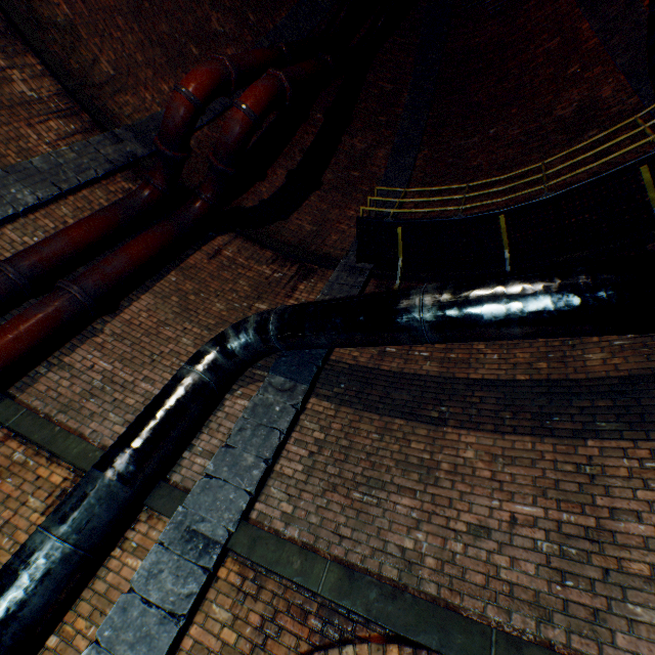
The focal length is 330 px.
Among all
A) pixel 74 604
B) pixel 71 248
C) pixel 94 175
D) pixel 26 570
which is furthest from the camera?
pixel 94 175

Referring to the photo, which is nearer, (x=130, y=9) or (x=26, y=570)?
(x=26, y=570)

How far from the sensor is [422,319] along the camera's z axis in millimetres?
3174

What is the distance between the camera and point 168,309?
5598mm

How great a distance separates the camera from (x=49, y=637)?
117 inches

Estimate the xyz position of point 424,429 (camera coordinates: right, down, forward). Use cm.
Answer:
(116, 122, 393)

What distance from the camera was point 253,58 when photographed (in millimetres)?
6027

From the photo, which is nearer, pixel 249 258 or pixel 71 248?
pixel 71 248

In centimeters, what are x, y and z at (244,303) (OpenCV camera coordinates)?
(-153, -44, 602)

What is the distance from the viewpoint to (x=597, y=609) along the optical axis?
7.57 ft

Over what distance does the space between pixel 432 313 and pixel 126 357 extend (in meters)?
4.43

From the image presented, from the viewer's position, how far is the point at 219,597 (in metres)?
3.12

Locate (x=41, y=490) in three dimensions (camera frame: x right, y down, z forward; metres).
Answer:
(-3.25, 1.85, 3.72)

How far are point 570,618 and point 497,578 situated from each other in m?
0.48

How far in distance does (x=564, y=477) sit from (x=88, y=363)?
19.4 feet

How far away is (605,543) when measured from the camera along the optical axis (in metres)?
2.54

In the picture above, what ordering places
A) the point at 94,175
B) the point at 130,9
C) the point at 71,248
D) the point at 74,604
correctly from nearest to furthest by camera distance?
the point at 74,604 < the point at 71,248 < the point at 94,175 < the point at 130,9

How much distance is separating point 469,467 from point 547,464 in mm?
700

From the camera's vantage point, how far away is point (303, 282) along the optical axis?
21.5 ft

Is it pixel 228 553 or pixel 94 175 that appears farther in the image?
pixel 94 175

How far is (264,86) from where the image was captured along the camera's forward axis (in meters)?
5.36

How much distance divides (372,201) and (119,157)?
18.2ft

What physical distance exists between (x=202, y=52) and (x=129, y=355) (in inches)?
316
